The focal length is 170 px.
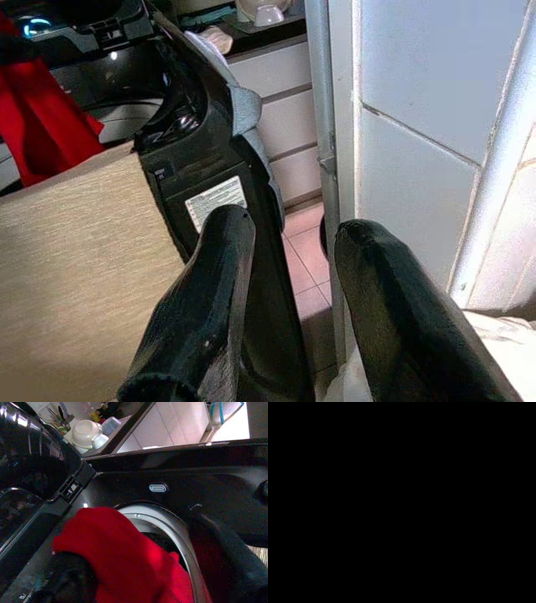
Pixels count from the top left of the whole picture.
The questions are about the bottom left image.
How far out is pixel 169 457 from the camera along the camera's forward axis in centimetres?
27.4

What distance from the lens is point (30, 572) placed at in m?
0.385

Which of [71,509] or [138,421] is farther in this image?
[138,421]

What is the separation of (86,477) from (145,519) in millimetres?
186

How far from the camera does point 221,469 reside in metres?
0.233

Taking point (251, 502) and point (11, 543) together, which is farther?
point (11, 543)

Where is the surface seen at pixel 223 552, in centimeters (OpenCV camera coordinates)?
(3.4, 2.0, 6.6)

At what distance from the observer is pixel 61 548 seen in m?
0.068

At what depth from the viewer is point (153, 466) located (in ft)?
1.026

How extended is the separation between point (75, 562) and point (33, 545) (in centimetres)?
38.6

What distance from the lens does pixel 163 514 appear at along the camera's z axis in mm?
398

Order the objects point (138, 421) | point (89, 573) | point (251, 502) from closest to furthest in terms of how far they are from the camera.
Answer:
point (89, 573) → point (251, 502) → point (138, 421)

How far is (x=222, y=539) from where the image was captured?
6.9cm

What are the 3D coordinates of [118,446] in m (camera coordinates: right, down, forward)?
(-0.072, -0.238, 0.730)

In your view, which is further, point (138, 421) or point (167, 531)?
point (138, 421)

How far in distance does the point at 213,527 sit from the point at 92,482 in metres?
0.406

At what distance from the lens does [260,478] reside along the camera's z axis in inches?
8.12

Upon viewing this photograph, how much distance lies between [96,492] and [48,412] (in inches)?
45.54

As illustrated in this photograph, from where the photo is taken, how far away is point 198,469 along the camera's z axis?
0.255 meters

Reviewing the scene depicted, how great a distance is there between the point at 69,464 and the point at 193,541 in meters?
0.385

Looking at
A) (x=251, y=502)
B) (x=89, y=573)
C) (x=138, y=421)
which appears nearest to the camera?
(x=89, y=573)

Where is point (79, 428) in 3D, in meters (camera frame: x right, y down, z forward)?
(-0.284, -0.377, 0.874)

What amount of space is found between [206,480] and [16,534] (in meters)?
0.380
